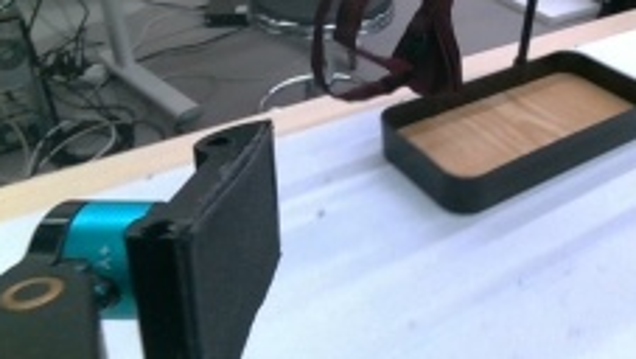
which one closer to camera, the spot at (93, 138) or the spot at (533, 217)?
The spot at (533, 217) is closer to the camera.
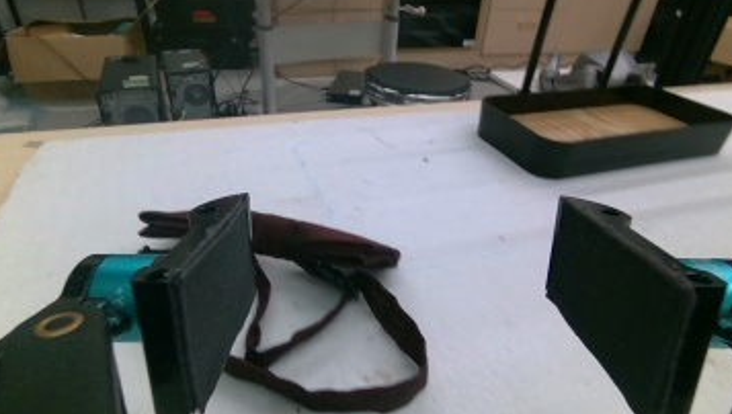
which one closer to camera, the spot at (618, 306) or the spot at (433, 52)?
The spot at (618, 306) is closer to the camera.
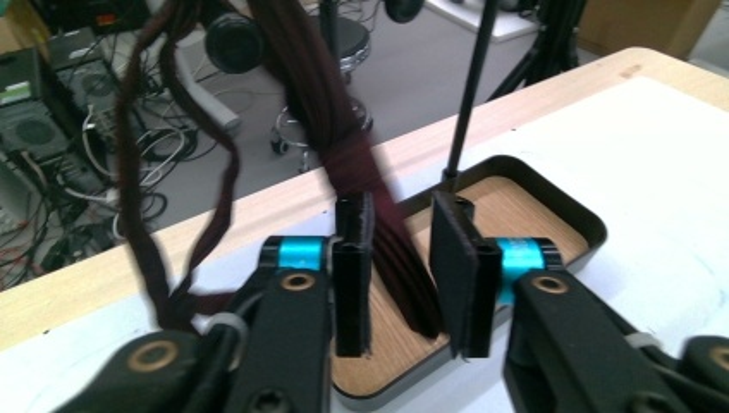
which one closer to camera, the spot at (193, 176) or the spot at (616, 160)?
The spot at (616, 160) is closer to the camera.
